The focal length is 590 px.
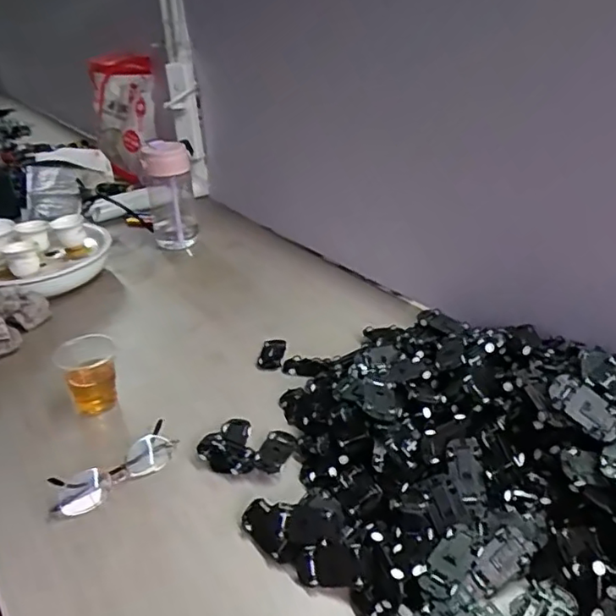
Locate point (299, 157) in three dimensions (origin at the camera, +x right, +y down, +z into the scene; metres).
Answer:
(-0.018, -0.310, 1.217)

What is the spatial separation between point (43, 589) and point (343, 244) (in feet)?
3.768

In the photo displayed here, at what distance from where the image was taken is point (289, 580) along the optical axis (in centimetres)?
48.4

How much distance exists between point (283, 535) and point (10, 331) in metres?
0.489

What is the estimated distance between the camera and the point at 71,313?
2.890ft

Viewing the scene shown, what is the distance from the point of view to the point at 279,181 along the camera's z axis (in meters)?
1.323

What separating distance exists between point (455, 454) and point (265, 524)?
0.585 ft

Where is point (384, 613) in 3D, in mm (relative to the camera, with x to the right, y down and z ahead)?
(58, 231, 447)

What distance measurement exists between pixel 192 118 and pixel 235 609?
0.924 metres

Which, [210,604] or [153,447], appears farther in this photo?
[153,447]

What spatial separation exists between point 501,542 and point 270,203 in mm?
1051

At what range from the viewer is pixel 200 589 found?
1.602ft

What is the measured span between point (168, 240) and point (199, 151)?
0.828 ft

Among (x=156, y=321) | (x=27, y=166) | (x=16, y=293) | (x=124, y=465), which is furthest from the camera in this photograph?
(x=27, y=166)

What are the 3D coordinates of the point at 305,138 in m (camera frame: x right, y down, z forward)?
(-0.006, -0.329, 1.145)

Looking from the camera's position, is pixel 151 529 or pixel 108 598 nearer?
pixel 108 598

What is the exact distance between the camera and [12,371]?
0.764m

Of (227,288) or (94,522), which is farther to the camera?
(227,288)

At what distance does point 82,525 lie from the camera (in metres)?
0.540

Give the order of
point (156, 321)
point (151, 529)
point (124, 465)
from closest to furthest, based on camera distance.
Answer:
point (151, 529)
point (124, 465)
point (156, 321)

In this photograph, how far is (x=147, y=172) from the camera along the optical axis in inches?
38.19

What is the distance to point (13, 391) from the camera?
74.5cm

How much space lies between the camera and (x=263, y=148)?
1.205 metres
